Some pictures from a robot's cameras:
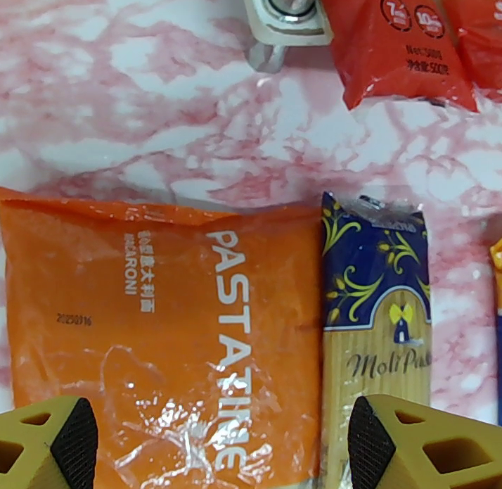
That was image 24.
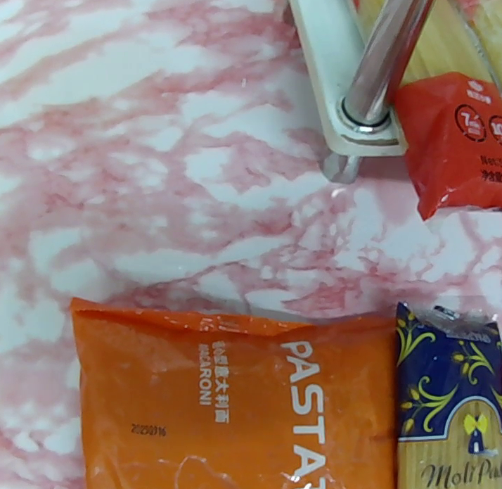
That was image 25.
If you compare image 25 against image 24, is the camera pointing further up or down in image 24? down
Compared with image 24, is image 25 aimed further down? no
